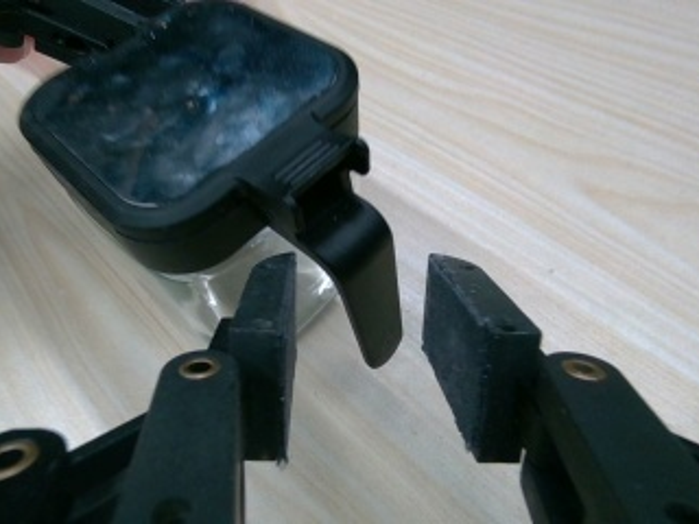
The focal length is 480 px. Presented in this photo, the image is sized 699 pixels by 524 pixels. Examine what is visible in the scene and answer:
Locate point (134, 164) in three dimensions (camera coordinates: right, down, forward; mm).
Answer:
(-48, -22, 103)

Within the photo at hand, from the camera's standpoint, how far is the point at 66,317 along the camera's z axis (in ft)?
0.605

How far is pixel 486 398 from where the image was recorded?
0.076m

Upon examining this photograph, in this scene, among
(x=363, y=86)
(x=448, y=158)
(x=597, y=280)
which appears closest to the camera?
(x=597, y=280)

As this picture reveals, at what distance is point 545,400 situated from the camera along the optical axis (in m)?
0.069

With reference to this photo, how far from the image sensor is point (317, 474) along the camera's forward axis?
0.492 feet

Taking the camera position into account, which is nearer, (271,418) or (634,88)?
(271,418)

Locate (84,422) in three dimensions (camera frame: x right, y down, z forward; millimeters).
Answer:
(-94, 57, 161)

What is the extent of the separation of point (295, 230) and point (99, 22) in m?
0.102

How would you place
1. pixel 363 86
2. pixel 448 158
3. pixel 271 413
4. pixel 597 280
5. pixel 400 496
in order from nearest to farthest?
pixel 271 413
pixel 400 496
pixel 597 280
pixel 448 158
pixel 363 86

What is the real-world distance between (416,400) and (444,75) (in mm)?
174

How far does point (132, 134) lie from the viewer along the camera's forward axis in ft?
0.355

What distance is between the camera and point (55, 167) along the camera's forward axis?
0.107 meters

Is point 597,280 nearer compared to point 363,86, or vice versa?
point 597,280

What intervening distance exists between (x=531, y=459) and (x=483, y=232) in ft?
0.442

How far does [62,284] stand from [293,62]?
0.144 meters

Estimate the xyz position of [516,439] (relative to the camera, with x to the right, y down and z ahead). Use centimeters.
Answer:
(2.7, 2.9, 7.8)

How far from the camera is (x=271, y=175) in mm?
99

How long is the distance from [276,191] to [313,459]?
0.096m

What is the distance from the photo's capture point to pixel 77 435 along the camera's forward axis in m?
0.159

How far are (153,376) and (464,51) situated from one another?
0.228m

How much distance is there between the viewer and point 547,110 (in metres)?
0.235

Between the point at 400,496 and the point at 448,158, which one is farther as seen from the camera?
the point at 448,158
